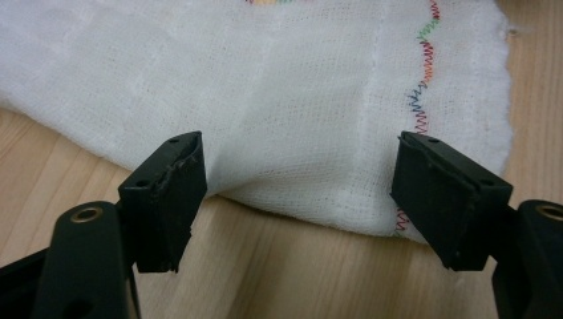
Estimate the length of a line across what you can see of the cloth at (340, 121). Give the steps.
Physical size ≈ 19.2 cm
Edge pixels: (37, 121), (507, 121)
Apparent size = 507 - 37 = 470 px
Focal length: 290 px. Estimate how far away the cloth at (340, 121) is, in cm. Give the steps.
Depth = focal length * physical size / apparent size = 290 * 19.2 / 470 = 11.8 cm
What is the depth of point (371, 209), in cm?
10.1
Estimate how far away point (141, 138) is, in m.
0.11
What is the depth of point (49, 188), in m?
0.12
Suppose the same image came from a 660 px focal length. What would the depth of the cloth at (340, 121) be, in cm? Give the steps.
Depth = focal length * physical size / apparent size = 660 * 19.2 / 470 = 27.0 cm
